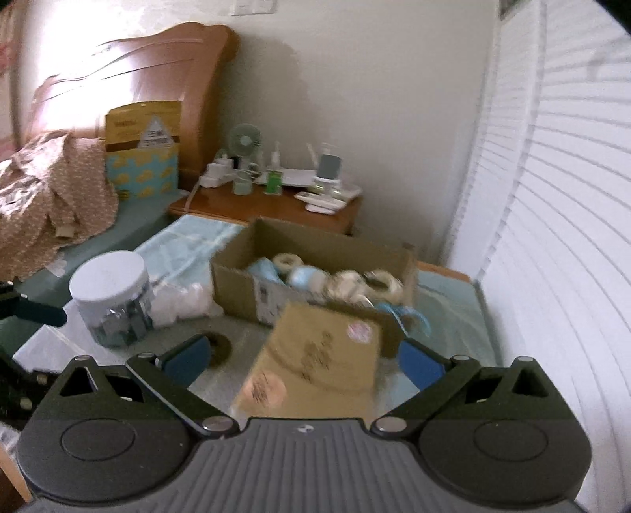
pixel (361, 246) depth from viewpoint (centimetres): 38.9
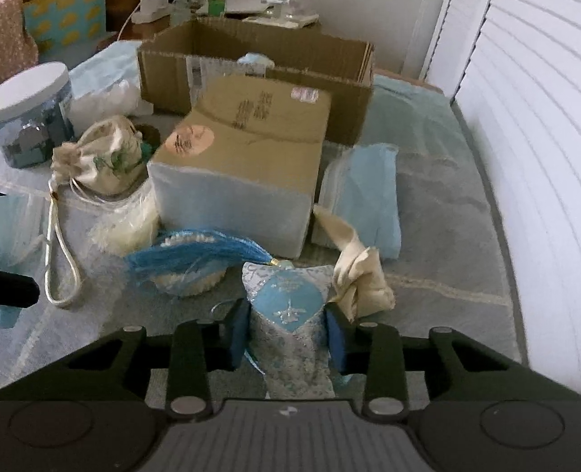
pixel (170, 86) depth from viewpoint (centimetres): 28.5
